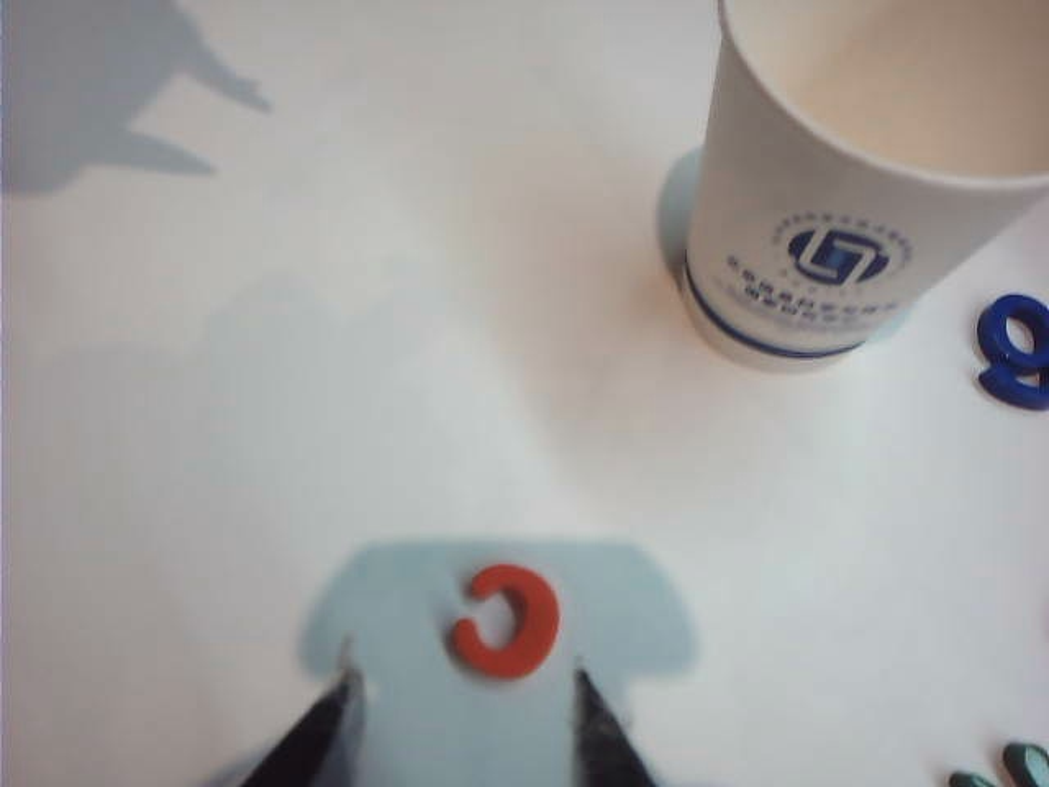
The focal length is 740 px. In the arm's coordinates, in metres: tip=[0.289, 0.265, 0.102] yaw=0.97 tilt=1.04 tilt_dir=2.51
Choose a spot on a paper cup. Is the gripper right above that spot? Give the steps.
Paper cup: pixel (853, 182)
Where the gripper would land: (472, 724)
Error right in the picture ≈ 0.058 m
Error up in the picture ≈ 0.078 m
Picture right, in the arm's axes = (cos(yaw), sin(yaw)) = (cos(0.97), sin(0.97)) = (0.565, 0.825)
Picture up, in the arm's axes = (-sin(yaw), cos(yaw)) = (-0.825, 0.565)
Move = error right * picture right + error up * picture up = 0.058 * (0.565, 0.825) + 0.078 * (-0.825, 0.565) = (-0.032, 0.092) m
Target = tip + move = (0.289, 0.265) + (-0.032, 0.092) = (0.257, 0.357) m
Length of the move = sqrt((-0.032)^2 + 0.092^2) = 0.097 m
Lined up (within 0.02 m)? 0.097 >= 0.02, so no
